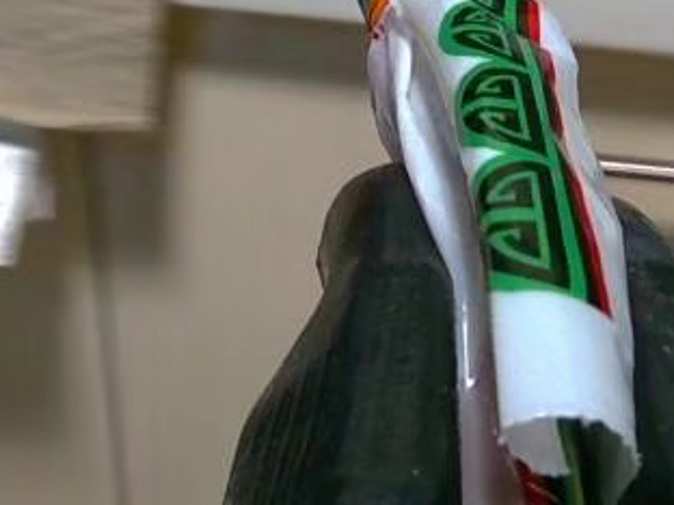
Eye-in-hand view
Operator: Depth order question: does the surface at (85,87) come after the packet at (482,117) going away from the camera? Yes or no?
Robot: yes
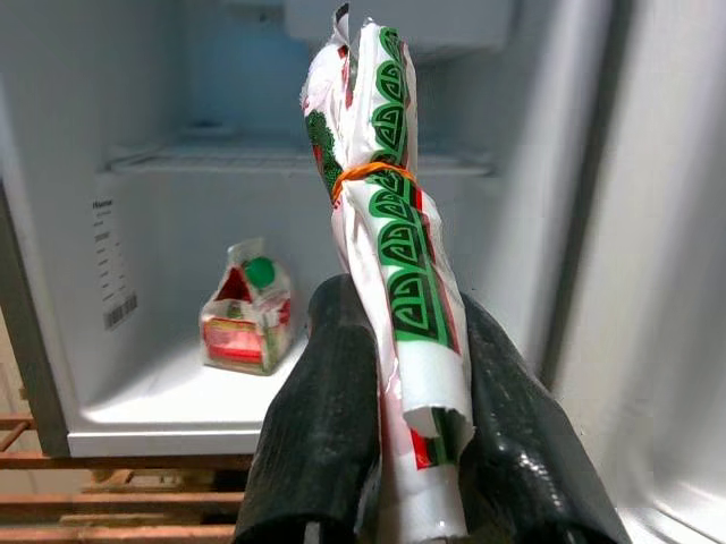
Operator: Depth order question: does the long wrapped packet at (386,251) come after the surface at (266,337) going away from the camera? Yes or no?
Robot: no
